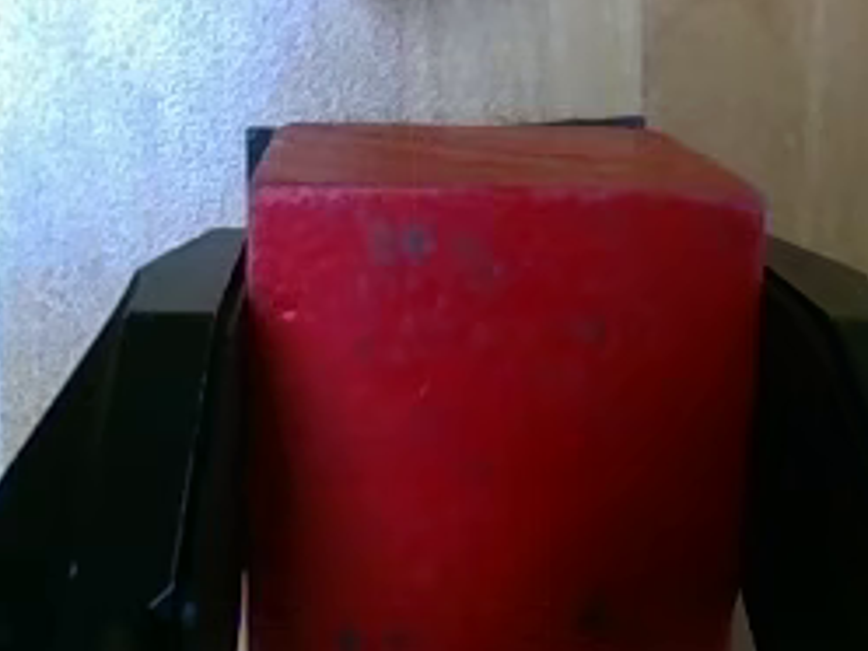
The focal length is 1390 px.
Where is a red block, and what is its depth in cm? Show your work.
Position in the image: (502, 316)
Endpoints: (257, 394), (751, 403)
Size in pixels = √((751 − 257)² + (403 − 394)²) = 494 px
Real size ≈ 4.1 cm
Depth = focal length × real size ÷ size in pixels = 1390 × 4.1 ÷ 494 = 11.5 cm
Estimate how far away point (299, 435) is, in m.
0.114
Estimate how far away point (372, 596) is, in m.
0.118
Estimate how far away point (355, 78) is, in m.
0.171
